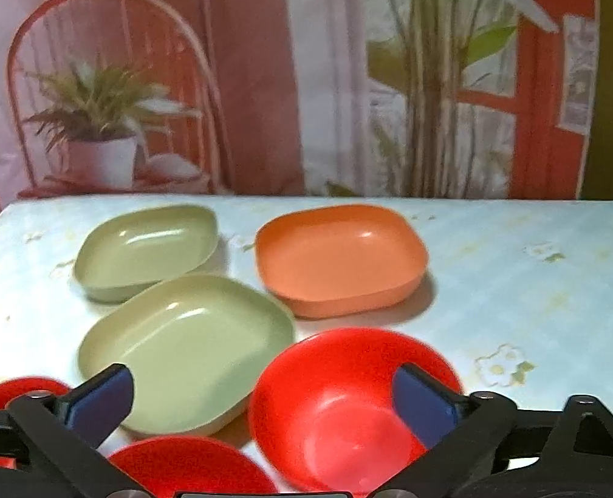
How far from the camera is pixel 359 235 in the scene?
0.458 meters

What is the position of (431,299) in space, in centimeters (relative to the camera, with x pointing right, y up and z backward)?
(10.8, -4.3, -38.0)

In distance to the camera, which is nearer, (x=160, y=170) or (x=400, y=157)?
(x=400, y=157)

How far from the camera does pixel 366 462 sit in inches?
9.82

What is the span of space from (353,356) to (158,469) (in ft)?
0.447

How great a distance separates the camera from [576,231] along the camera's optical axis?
45.7cm

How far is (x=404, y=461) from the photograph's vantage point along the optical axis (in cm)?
24.6

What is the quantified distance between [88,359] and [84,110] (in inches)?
19.81

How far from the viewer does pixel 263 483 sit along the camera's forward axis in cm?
19.7

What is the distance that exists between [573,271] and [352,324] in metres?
0.234

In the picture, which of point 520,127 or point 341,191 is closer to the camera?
point 520,127

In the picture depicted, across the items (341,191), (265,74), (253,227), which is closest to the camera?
(253,227)

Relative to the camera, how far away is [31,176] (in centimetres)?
75.4

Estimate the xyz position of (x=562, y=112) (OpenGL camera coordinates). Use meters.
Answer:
(0.334, 0.177, -0.502)

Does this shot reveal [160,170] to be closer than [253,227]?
No

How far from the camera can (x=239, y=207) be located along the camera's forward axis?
1.819 ft

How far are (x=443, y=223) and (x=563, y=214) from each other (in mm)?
166

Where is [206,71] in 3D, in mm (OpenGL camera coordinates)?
(-135, 246, -585)

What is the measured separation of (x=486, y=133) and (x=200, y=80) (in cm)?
39.2

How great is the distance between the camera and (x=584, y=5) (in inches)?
16.59

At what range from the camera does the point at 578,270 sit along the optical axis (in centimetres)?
39.2

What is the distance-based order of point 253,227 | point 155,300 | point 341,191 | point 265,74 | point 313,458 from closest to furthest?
point 313,458, point 155,300, point 253,227, point 265,74, point 341,191

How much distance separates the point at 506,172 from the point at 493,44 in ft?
0.554
